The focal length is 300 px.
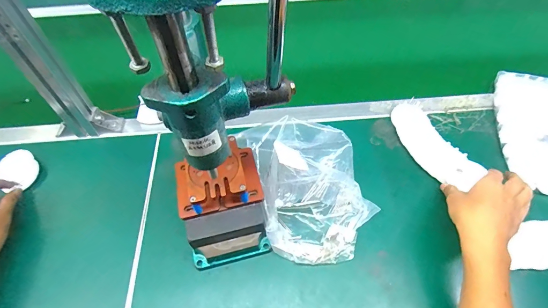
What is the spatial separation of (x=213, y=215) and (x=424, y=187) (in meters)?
0.331

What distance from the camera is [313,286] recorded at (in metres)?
0.401

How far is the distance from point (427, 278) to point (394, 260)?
0.046m

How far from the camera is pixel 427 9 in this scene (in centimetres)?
87.3

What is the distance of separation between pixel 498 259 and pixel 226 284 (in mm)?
329

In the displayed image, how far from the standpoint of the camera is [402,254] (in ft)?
1.392

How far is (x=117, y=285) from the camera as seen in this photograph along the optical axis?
1.343ft

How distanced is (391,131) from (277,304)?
1.151 feet

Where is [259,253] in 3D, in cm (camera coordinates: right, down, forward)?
(-2.0, 14.0, 42.5)

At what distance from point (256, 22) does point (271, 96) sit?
54.0 cm

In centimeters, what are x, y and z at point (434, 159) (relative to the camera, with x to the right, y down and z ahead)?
(26.5, 0.9, 50.0)

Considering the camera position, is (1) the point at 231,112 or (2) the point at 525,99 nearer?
(1) the point at 231,112

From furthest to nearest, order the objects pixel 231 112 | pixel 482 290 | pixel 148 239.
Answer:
1. pixel 148 239
2. pixel 482 290
3. pixel 231 112

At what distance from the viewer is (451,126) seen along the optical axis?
55.1 cm

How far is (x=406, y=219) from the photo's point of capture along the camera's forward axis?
45.5 cm

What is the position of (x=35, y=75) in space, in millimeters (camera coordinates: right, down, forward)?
(-340, -111, 430)

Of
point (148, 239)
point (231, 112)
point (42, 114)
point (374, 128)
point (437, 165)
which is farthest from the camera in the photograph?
point (42, 114)

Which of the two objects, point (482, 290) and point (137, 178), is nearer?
point (482, 290)

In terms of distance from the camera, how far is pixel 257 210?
0.405 m

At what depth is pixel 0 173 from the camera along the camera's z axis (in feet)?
1.603

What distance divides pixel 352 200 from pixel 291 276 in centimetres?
14.5

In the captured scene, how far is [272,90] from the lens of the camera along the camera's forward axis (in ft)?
0.942

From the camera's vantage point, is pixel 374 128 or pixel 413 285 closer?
pixel 413 285
